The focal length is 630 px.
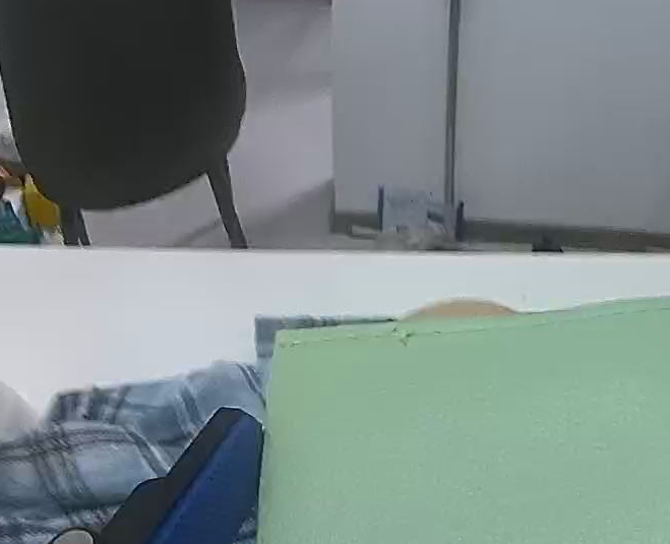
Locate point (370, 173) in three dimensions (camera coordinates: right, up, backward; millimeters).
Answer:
(80, 229, -1450)

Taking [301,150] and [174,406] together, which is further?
[301,150]

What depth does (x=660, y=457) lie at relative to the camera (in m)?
0.100

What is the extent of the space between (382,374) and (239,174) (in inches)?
70.61

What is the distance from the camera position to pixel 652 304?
0.397 ft

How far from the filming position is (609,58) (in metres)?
1.137

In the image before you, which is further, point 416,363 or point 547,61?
point 547,61

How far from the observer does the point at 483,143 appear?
1.333 metres

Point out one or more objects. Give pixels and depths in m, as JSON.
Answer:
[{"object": "flat green pouch", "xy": [506, 466], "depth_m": 0.107}]

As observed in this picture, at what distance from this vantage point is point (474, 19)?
1.154 meters

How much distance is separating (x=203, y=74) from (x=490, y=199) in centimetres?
76.3

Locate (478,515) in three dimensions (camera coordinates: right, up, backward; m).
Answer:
(0.023, -0.043, -0.103)

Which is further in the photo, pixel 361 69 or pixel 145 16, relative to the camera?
pixel 361 69

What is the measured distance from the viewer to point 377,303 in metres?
0.316

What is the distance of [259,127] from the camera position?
2.082 meters

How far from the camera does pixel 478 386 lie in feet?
0.389

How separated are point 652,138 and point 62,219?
1.238 m

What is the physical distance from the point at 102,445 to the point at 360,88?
3.935 ft
